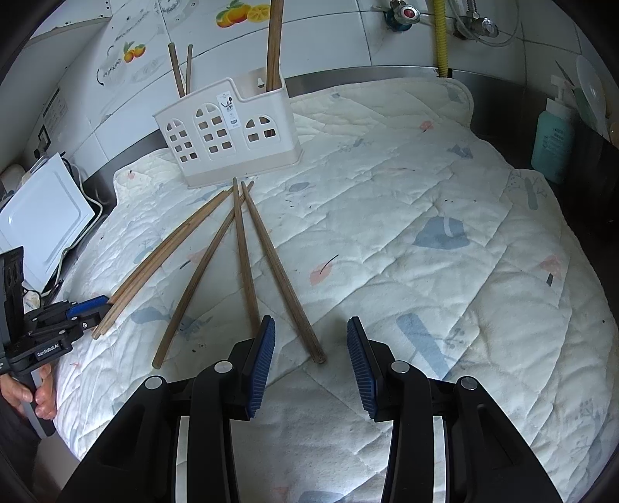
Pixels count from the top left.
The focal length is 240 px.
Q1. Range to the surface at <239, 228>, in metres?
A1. 0.218

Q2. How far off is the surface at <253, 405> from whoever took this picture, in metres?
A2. 0.065

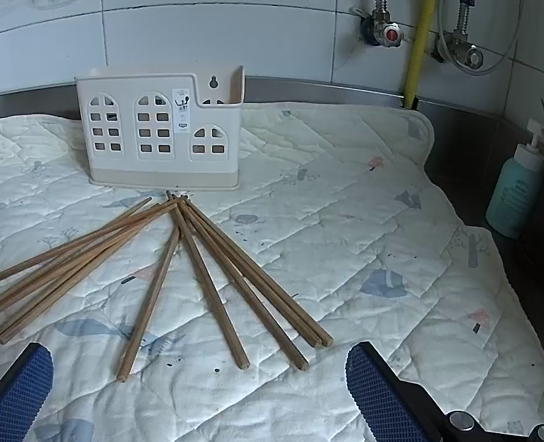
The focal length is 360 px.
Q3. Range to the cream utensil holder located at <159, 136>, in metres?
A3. 0.389

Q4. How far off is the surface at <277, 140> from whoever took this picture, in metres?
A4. 0.511

